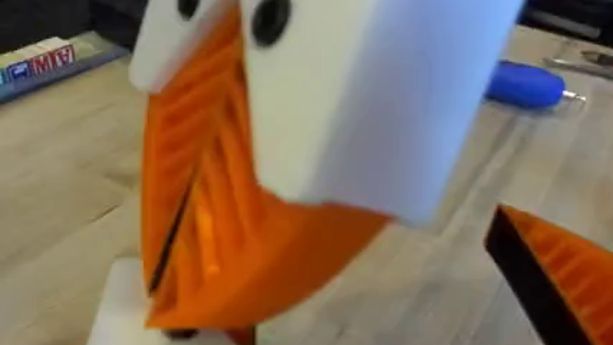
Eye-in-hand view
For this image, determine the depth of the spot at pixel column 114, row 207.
Around 42.2 centimeters

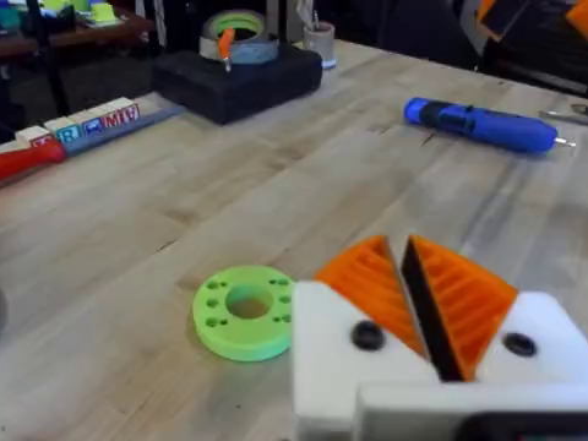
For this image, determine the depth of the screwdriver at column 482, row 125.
Around 62.2 centimeters

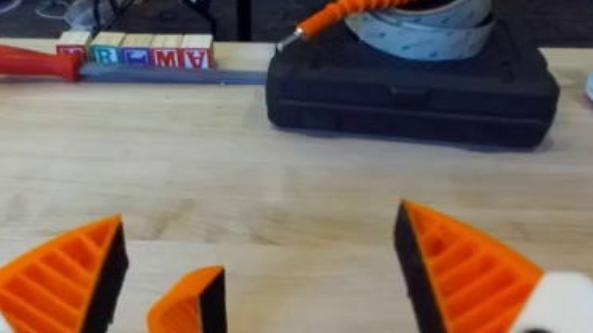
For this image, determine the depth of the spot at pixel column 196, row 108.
Around 54.1 centimeters

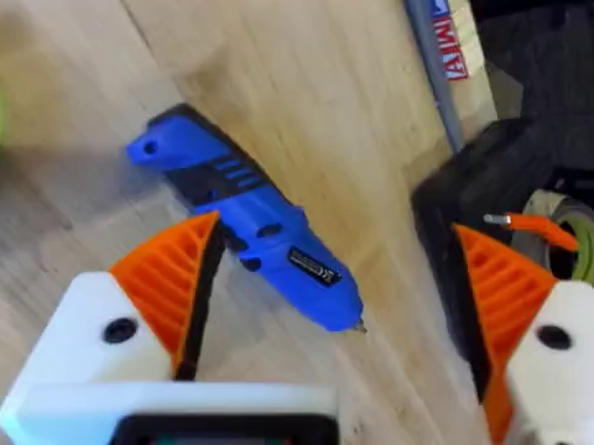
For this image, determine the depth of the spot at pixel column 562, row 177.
Around 238.5 centimeters

